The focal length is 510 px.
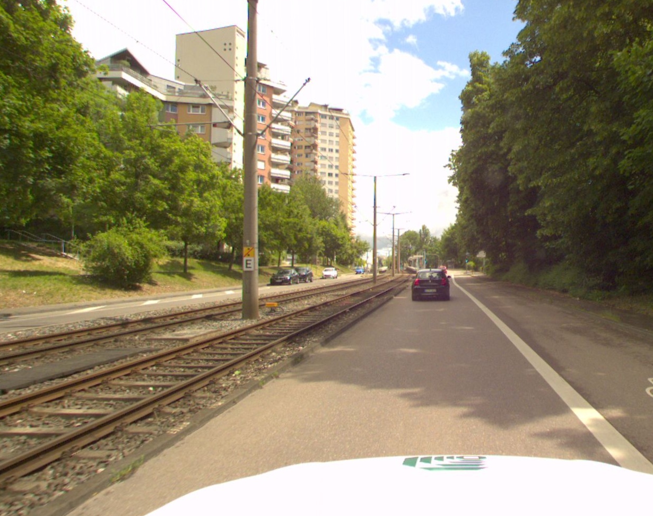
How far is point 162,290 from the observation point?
110ft

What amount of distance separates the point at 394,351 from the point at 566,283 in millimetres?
15434

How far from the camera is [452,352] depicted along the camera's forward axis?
8.64 m

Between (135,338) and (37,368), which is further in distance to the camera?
(135,338)

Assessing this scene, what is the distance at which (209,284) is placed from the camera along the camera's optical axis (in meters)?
40.8

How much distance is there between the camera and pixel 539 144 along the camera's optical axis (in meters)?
16.8

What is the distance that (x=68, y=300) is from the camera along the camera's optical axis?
84.2 feet

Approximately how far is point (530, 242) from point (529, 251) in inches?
167

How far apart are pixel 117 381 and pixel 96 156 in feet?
45.2

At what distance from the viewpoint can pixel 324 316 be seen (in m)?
17.0

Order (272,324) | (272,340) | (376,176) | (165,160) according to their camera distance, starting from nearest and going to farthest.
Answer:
(272,340), (272,324), (165,160), (376,176)

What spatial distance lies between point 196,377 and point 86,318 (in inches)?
410

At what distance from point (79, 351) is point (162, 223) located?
2490 cm

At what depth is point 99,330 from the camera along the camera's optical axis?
14208 mm

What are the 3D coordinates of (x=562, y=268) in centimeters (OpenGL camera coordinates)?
(1210, -52, -2432)

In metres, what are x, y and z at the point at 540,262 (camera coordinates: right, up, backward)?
(14.38, -0.32, -32.19)

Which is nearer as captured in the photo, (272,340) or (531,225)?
(272,340)

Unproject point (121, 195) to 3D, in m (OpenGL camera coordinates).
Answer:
(-10.65, 3.38, -31.37)

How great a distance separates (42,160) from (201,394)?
44.5ft

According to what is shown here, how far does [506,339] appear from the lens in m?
10.0

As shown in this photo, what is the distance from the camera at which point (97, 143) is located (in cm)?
1864

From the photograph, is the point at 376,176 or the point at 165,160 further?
the point at 376,176

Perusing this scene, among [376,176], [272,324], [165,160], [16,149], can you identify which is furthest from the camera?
[376,176]
